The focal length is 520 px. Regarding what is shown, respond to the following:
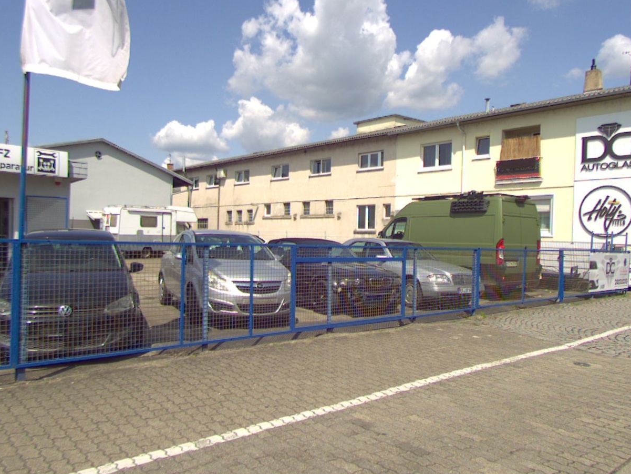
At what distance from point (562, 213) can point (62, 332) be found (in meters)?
22.1

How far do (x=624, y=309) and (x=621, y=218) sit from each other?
421 inches

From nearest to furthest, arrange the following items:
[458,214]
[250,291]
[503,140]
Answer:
[250,291]
[458,214]
[503,140]

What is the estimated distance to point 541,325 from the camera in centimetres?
921

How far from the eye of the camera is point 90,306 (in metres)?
5.63

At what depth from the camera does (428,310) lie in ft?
34.4

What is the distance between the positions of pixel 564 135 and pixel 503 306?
14.2m

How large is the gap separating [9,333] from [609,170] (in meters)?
22.5

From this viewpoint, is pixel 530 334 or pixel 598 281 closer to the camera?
pixel 530 334

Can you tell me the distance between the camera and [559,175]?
22931mm

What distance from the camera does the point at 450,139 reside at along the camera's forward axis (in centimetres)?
2702

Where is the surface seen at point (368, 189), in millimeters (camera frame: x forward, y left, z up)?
(30795, -3070, 2653)

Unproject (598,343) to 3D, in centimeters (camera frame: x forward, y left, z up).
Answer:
(785, -415, -151)

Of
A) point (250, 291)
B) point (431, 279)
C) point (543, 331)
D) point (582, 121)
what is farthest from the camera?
point (582, 121)

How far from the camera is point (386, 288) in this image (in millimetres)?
8231

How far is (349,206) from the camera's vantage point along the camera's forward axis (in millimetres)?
31869

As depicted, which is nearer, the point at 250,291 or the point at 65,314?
the point at 65,314

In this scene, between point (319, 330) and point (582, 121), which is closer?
point (319, 330)

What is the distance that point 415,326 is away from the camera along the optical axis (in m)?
8.34

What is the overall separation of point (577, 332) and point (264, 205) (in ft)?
101

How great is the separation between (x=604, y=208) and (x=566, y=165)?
7.82 ft

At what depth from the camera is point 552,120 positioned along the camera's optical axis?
2322 centimetres

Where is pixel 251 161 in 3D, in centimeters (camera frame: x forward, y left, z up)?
(3936, 488, 548)
